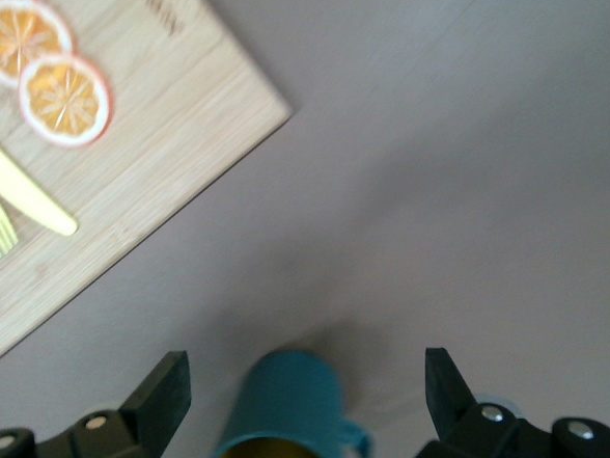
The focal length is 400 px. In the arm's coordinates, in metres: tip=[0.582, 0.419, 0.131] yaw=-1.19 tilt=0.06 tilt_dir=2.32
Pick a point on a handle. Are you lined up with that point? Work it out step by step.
Handle: pixel (356, 437)
Going straight down, the gripper lands at: (328, 267)
Gap right in the image ≈ 0.020 m
Gap up in the image ≈ -0.128 m
Image right, in the arm's axes = (cos(yaw), sin(yaw)) = (cos(-1.19), sin(-1.19)) = (0.372, -0.928)
Image up, in the arm's axes = (-sin(yaw), cos(yaw)) = (0.928, 0.372)
Move = gap right · image right + gap up · image up = 0.020 · (0.372, -0.928) + (-0.128) · (0.928, 0.372) = (-0.111, -0.066) m
Goal = tip + move = (0.582, 0.419) + (-0.111, -0.066) = (0.471, 0.353) m
Length of the move = √((-0.111)² + (-0.066)²) = 0.129 m
Lined up (within 0.02 m)? 0.129 ≥ 0.02, so no
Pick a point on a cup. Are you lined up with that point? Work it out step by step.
Cup: pixel (286, 415)
Going straight down, the gripper lands at: (328, 267)
Gap right in the image ≈ -0.020 m
Gap up in the image ≈ -0.067 m
Image right, in the arm's axes = (cos(yaw), sin(yaw)) = (cos(-1.19), sin(-1.19)) = (0.372, -0.928)
Image up, in the arm's axes = (-sin(yaw), cos(yaw)) = (0.928, 0.372)
Move = gap right · image right + gap up · image up = -0.020 · (0.372, -0.928) + (-0.067) · (0.928, 0.372) = (-0.070, -0.006) m
Goal = tip + move = (0.582, 0.419) + (-0.070, -0.006) = (0.512, 0.413) m
Length of the move = √((-0.070)² + (-0.006)²) = 0.070 m
Lined up (within 0.02 m)? 0.070 ≥ 0.02, so no
